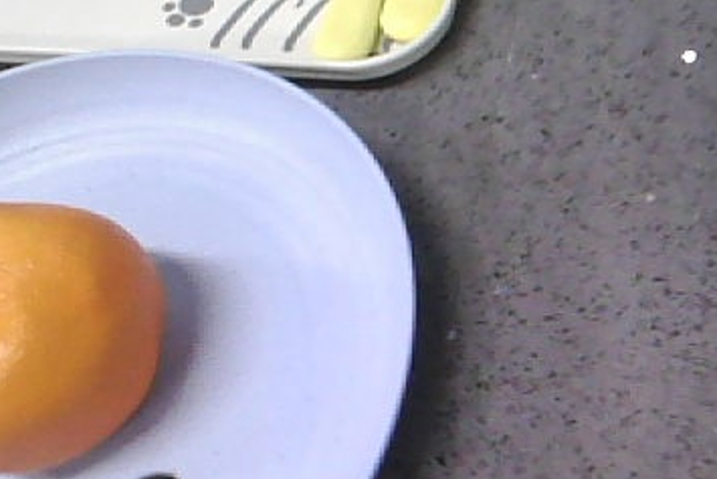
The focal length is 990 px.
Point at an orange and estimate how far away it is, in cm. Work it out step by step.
Position in the image: (15, 318)
Edge pixels: (15, 203), (15, 471)
Span in the image = 471 - 203 = 268 px
True span: about 7.1 cm
Depth = focal length * true span / span in the image = 990 * 7.1 / 268 = 26.2 cm
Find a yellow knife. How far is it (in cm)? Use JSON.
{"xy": [346, 35], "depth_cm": 35.6}
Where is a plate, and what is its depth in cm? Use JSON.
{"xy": [265, 217], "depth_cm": 31.8}
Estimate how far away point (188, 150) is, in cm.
33.3
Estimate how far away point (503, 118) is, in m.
0.34
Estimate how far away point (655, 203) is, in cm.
30.9
